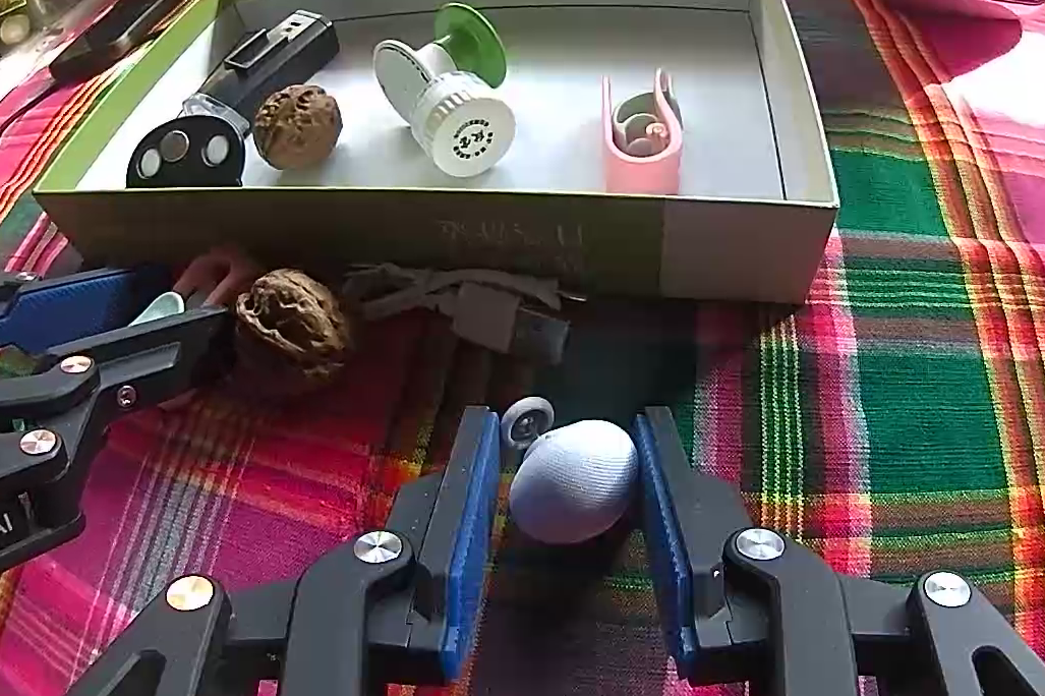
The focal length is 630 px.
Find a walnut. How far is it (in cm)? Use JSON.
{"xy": [300, 121], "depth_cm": 18.0}
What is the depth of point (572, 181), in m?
0.18
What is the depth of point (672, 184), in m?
0.17
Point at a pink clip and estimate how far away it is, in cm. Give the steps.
Pixel: (645, 126)
Edges: (602, 132), (682, 132)
Size in the image = 682 - 602 = 80 px
Real size ≈ 2.1 cm
Depth = focal length × real size / size in the image = 630 × 2.1 / 80 = 16.5 cm
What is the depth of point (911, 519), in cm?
11.0
